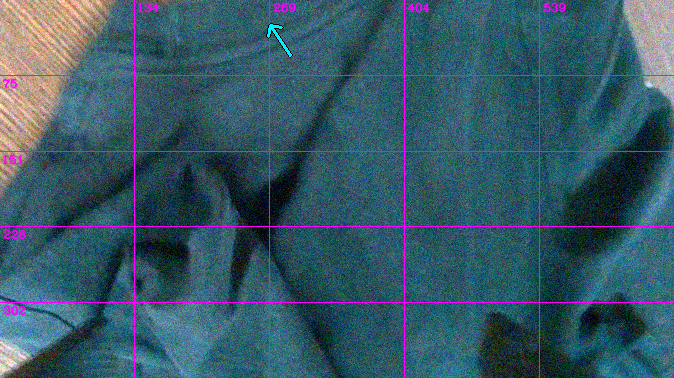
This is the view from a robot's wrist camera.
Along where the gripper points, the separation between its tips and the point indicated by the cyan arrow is 5 inches.
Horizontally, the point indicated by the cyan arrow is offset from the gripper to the left.
